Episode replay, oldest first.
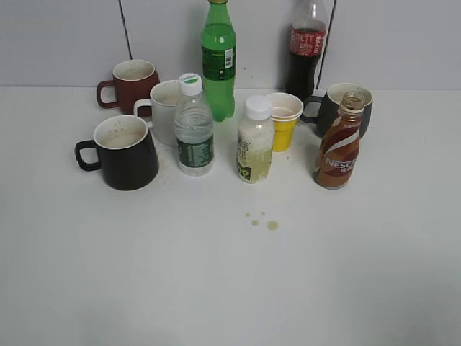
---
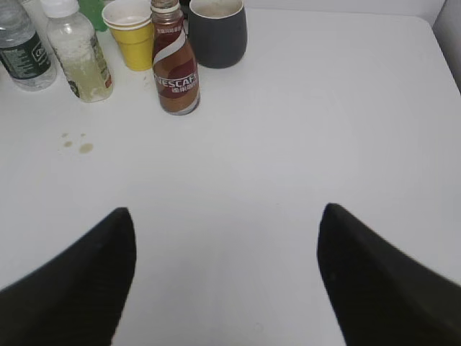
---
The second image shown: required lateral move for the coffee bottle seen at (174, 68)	Left
